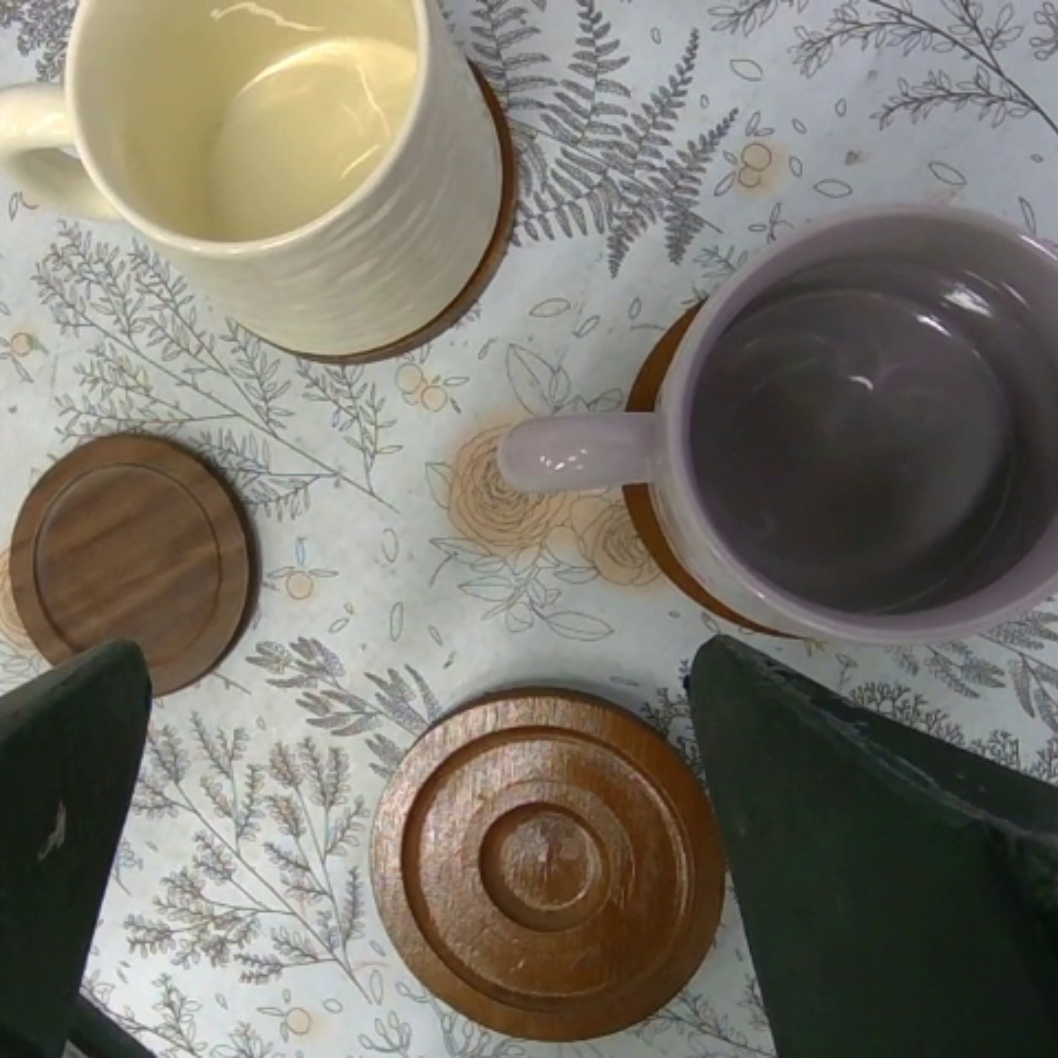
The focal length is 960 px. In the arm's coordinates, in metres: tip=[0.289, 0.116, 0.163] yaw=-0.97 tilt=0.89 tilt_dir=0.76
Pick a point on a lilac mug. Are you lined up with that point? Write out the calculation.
Lilac mug: pixel (884, 446)
Going straight down, the gripper lands at: (520, 597)
Gap right in the image ≈ 0.105 m
Gap up in the image ≈ 0.044 m
Image right, in the arm's axes = (cos(yaw), sin(yaw)) = (cos(-0.97), sin(-0.97)) = (0.565, -0.825)
Image up, in the arm's axes = (-sin(yaw), cos(yaw)) = (0.825, 0.565)
Move = gap right · image right + gap up · image up = 0.105 · (0.565, -0.825) + 0.044 · (0.825, 0.565) = (0.096, -0.062) m
Target = tip + move = (0.289, 0.116) + (0.096, -0.062) = (0.385, 0.054) m
Distance to move = √(0.096² + (-0.062)²) = 0.114 m
Lined up (within 0.02 m)? 0.114 ≥ 0.02, so no
